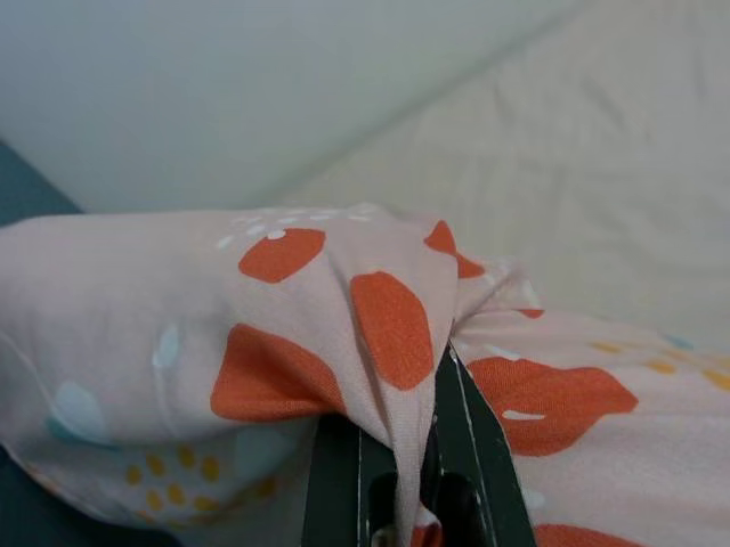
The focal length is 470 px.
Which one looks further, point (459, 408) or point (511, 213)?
point (511, 213)

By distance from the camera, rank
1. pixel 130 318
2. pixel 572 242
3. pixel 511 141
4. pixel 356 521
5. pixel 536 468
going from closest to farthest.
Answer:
1. pixel 356 521
2. pixel 536 468
3. pixel 130 318
4. pixel 572 242
5. pixel 511 141

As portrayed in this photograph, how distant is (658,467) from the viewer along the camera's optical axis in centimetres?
8.8

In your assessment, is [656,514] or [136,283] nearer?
[656,514]

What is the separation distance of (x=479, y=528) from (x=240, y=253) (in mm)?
77

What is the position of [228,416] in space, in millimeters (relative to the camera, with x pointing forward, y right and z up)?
(87, -26, -27)

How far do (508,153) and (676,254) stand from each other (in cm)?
25.7

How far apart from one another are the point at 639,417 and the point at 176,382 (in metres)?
0.10

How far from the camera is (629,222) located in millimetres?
499

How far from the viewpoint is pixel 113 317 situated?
0.402 ft

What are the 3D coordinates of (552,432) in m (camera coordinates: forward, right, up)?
(0.094, 0.037, -0.033)

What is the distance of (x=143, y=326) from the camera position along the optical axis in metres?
0.12

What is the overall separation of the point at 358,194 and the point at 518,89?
1.023 ft

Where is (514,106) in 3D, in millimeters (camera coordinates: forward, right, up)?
(703, 223, 250)

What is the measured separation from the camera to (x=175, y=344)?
106mm

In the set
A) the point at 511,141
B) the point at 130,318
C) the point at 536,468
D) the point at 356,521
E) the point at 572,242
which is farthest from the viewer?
the point at 511,141

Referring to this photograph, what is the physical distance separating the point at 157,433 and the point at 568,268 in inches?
18.17

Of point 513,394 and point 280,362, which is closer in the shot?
point 280,362

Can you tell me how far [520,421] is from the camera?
0.10 metres

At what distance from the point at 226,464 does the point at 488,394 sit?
0.07 metres

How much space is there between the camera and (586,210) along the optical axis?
0.53m

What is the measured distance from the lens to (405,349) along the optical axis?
0.07 m

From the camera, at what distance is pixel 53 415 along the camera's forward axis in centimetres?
12.9
